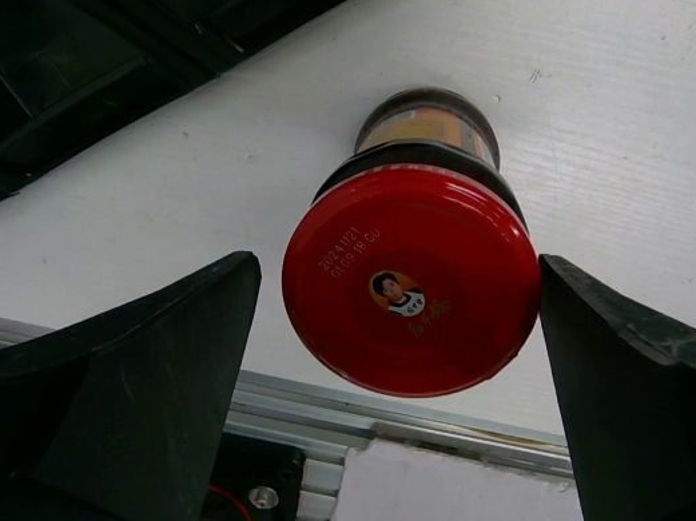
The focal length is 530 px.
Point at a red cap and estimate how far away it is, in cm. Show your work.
Location: (410, 277)
Edge pixels: (282, 280), (539, 280)
Apparent size = 539 - 282 = 257 px
Actual size ~ 6.4 cm
Depth = focal length * actual size / apparent size = 530 * 6.4 / 257 = 13.2 cm
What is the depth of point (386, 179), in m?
0.12
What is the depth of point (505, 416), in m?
0.31
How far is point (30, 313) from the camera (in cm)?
30.6
